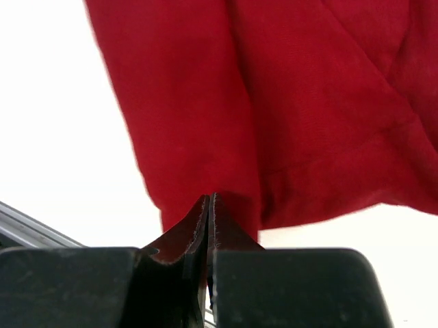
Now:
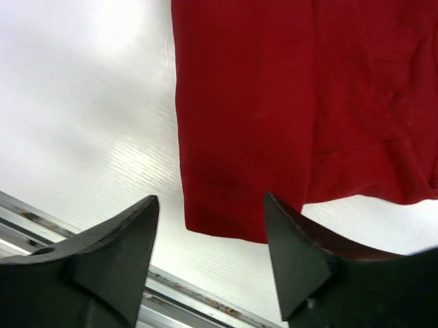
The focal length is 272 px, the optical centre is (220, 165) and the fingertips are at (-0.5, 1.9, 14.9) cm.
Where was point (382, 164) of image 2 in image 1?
[389, 163]
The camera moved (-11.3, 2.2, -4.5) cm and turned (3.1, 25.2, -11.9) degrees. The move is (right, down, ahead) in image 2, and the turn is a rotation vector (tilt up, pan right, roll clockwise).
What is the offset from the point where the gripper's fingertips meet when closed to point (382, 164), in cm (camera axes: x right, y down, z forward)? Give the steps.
Same point in image 1: (389, 163)
Lens distortion: small
With the camera's turn undone = (389, 163) rotated by (-3.1, -25.2, 11.9) degrees = (249, 196)
Shift in x = 249 - 382 = -133 px
Pixels from centre = 249 - 220 = 29 px
Depth = (focal length · move right - pixels from centre · move ahead) / shift = (272 · (-11.3) - 29 · (-4.5)) / (-133) = (-3073.6 - (-130.5)) / (-133) = -2943.1 / (-133) = 22.1 cm
Right of the camera = (x - centre x) · depth / focal length = (382 - 220) · 22.1 / 272 = 13.2 cm
Down from the camera = (y - centre y) · depth / focal length = (164 - 165) · 22.1 / 272 = -0.1 cm
From the fingertips = (right, down, depth) - fingertips = (13.2, -0.1, 22.1) - (-0.5, 1.9, 14.9) = (13.7, -2.0, 7.2) cm
Is that point where the fingertips would close? no
